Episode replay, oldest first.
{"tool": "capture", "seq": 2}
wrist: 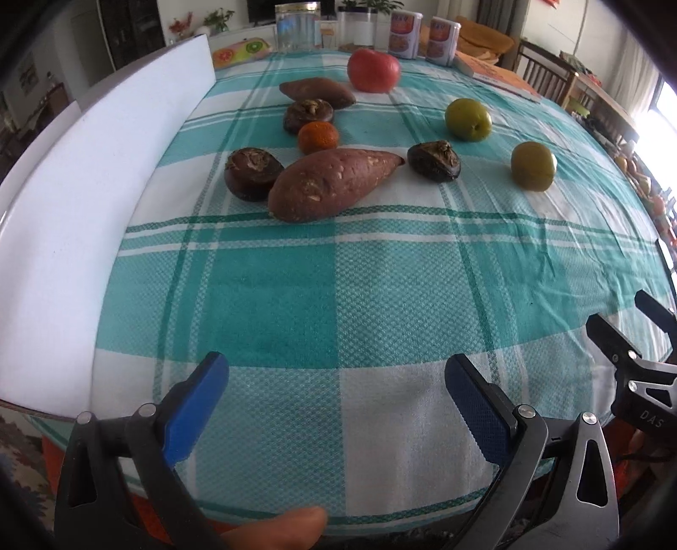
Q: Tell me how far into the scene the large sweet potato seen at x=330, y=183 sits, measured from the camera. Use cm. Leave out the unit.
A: 13.4
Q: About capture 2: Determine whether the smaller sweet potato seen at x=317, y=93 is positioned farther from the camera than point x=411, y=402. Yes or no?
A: Yes.
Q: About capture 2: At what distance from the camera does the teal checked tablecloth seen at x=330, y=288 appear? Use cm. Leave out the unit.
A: 13.6
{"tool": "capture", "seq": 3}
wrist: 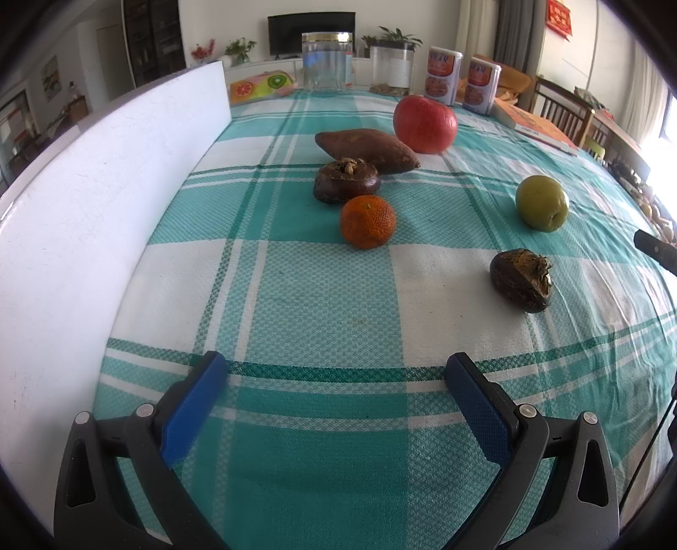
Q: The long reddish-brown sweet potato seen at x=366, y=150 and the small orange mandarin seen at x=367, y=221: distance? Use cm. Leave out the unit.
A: 8.0
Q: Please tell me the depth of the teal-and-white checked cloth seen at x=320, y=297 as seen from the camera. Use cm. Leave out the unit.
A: 13.3
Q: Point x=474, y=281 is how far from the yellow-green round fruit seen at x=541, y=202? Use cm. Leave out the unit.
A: 9.9
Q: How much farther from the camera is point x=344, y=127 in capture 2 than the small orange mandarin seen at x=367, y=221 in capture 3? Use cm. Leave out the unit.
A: 7.7
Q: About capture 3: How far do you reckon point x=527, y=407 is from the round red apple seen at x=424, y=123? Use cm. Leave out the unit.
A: 23.7
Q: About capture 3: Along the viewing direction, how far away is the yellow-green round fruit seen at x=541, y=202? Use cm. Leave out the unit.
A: 14.8
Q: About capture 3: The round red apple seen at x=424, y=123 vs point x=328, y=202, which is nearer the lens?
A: point x=328, y=202
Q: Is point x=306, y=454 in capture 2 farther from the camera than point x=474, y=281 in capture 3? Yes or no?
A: No.
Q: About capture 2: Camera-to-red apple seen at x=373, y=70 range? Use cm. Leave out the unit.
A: 23.1
